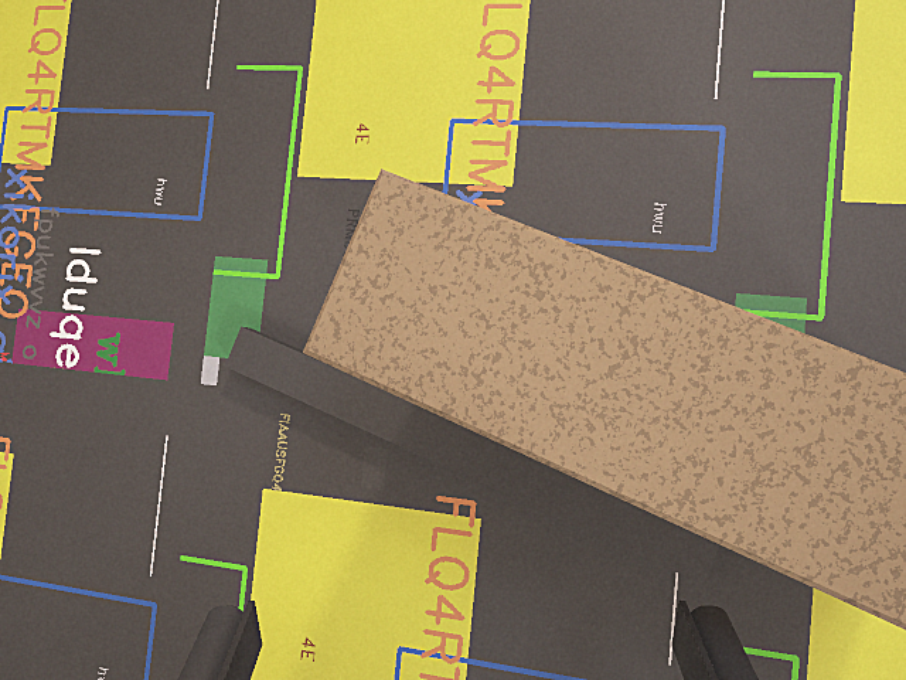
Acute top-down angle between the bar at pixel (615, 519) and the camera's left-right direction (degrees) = 23
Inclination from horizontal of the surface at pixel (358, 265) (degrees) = 0
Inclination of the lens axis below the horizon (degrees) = 79
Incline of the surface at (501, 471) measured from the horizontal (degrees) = 0
